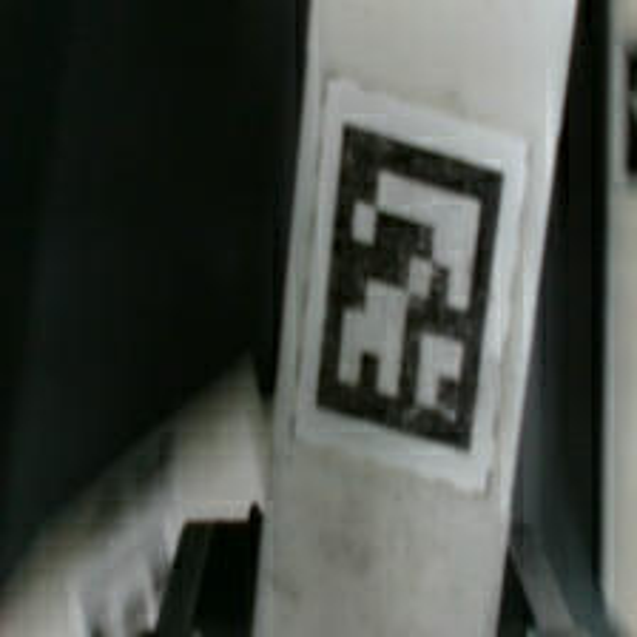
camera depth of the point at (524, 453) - 14.2 centimeters
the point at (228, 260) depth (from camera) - 12.6 centimeters
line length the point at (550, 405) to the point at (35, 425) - 15.1 centimeters
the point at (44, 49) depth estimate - 11.7 centimeters
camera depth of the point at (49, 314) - 12.2 centimeters
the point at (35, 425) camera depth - 12.4 centimeters
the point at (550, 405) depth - 14.2 centimeters
